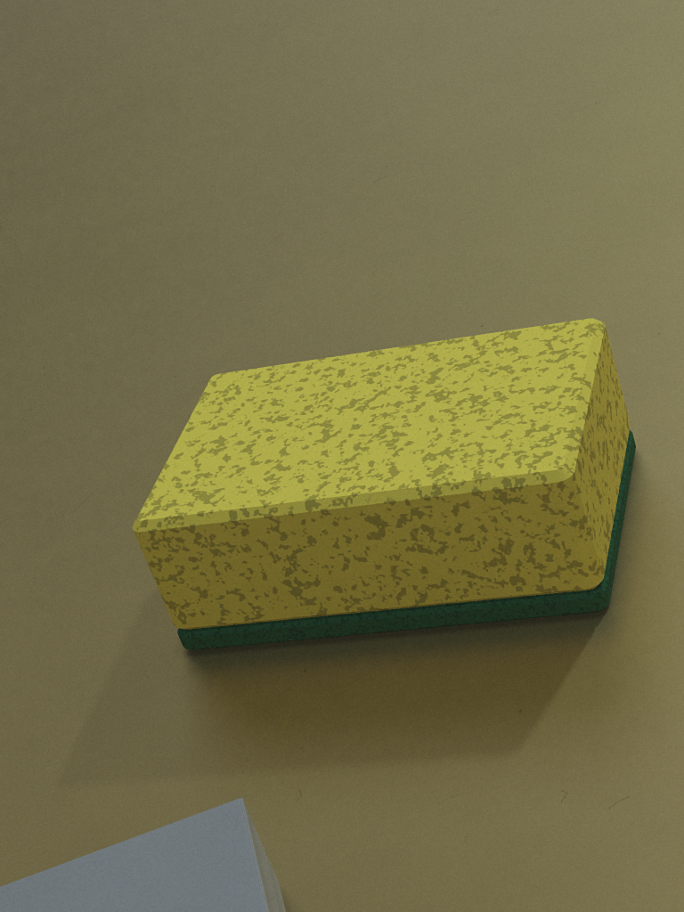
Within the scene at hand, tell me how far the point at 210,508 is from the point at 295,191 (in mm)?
289

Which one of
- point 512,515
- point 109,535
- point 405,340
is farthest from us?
point 405,340

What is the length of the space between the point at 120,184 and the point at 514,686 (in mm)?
414

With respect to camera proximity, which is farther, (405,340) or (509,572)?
(405,340)

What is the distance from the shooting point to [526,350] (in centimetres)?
47.0

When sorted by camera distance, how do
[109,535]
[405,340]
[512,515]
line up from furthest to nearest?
[405,340], [109,535], [512,515]

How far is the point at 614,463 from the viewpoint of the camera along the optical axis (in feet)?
1.516

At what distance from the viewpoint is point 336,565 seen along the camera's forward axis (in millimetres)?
446

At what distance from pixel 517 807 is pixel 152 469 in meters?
0.207

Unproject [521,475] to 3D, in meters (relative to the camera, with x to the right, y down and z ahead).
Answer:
(0.041, 0.004, 0.422)

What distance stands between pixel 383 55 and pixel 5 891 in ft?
1.720

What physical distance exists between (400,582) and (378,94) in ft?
1.245

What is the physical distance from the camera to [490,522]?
1.407 ft

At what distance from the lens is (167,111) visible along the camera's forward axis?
0.840 meters

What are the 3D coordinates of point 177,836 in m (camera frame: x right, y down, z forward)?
(-0.033, 0.077, 0.373)

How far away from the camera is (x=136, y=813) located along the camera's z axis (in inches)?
16.75

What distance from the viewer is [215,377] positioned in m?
0.509

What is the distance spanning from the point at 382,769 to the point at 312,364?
5.05 inches

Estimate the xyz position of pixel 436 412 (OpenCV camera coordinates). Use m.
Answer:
(0.023, -0.011, 0.457)

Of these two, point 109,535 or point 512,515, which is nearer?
point 512,515

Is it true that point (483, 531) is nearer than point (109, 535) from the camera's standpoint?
Yes

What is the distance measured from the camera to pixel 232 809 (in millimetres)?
375

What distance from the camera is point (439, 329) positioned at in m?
0.583
